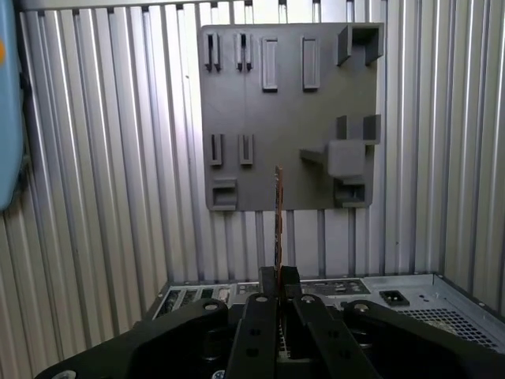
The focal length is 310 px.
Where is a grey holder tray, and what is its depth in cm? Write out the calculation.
Location: (288, 90)
Endpoints: (290, 24), (293, 208)
Size in the image = √((293 - 290)² + (208 - 24)²) = 184 px
Physical size ≈ 21.4 cm
Depth = focal length · physical size / size in the image = 310 · 21.4 / 184 = 36.1 cm
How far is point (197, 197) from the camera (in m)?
0.39
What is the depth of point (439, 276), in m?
0.39
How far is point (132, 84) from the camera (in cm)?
36.9
